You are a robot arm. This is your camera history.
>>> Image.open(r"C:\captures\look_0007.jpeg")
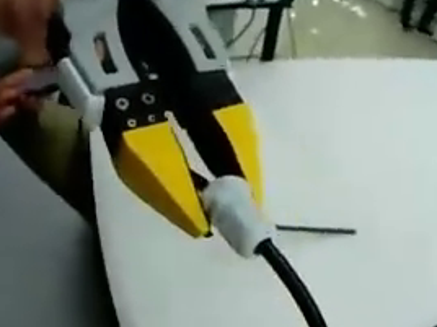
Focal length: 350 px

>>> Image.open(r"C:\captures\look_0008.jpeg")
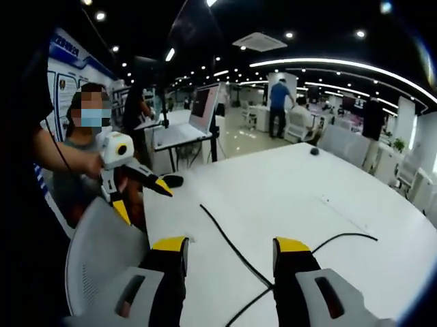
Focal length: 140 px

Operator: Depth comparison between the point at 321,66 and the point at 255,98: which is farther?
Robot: the point at 255,98
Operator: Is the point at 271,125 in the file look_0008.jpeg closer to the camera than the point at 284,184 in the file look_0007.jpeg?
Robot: no
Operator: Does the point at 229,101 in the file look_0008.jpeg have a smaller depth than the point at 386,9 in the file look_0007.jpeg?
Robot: no
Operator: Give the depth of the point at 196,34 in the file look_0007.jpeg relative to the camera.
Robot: about 6.8 inches
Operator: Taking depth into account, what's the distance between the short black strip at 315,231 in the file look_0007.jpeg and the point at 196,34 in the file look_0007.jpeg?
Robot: about 11.8 inches
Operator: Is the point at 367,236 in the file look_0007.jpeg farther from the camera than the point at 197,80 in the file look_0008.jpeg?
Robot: no
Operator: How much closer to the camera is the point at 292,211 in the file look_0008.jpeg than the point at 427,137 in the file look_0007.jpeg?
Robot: 4.8 inches
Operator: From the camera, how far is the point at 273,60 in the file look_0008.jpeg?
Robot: about 121.9 inches
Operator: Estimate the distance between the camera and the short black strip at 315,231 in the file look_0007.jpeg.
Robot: about 15.6 inches
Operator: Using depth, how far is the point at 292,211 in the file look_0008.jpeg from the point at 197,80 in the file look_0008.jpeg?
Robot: about 218.3 inches
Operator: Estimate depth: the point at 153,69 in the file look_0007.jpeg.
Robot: about 7.0 inches
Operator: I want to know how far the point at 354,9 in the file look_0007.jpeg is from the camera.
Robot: about 129.7 inches
